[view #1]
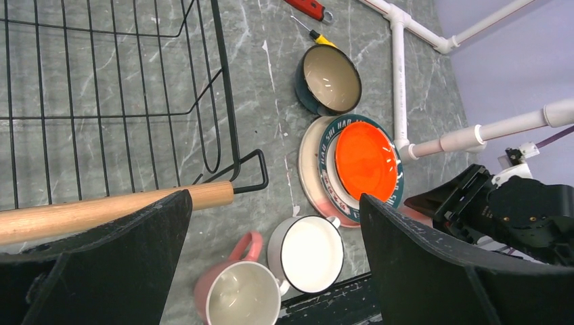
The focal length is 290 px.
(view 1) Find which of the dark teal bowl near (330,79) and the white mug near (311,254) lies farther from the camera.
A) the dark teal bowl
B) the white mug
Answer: A) the dark teal bowl
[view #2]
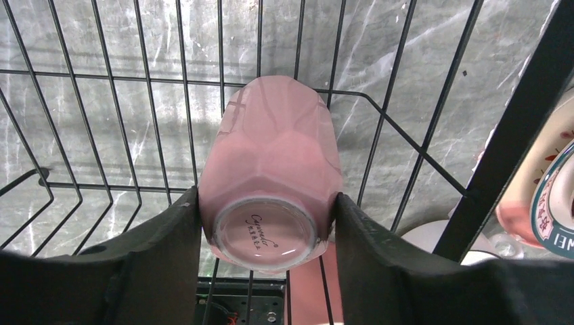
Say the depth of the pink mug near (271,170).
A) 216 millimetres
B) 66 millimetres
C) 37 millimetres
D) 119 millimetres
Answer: D) 119 millimetres
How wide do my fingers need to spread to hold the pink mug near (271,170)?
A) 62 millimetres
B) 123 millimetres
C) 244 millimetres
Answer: A) 62 millimetres
